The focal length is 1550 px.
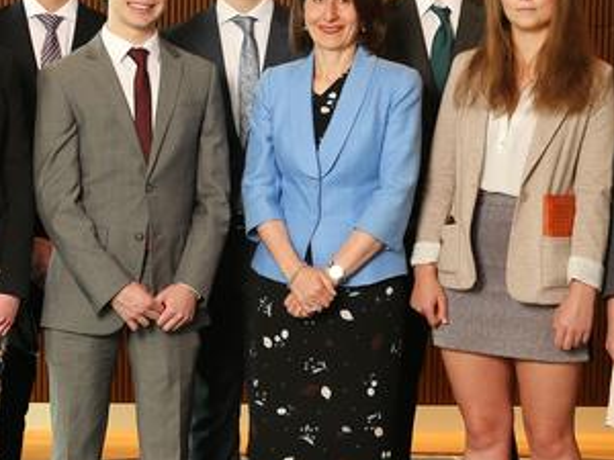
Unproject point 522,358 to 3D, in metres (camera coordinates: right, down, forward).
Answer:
(0.50, 0.30, 3.62)

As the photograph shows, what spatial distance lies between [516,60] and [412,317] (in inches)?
28.9

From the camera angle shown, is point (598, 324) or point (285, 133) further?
point (598, 324)

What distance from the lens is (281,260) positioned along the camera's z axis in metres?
3.60

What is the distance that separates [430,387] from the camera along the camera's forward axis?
628 centimetres

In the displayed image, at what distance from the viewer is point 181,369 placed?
12.4 feet

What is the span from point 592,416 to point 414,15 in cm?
280

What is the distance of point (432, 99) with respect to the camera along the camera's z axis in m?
3.95

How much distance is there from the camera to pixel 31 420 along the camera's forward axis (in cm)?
622

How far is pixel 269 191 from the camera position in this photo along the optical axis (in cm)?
367

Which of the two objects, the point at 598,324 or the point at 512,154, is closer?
the point at 512,154

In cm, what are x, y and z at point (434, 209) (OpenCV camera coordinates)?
(30, -5, 370)

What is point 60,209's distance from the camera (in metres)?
3.64

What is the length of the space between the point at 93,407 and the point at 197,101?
79 cm

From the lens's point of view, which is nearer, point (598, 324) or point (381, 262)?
point (381, 262)

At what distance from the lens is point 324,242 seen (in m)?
3.61

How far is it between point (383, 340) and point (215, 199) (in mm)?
544

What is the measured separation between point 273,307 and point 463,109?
648 millimetres

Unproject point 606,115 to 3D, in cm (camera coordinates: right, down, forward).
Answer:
(69, -26, 360)

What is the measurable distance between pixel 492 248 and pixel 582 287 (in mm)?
229

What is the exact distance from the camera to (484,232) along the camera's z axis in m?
3.64
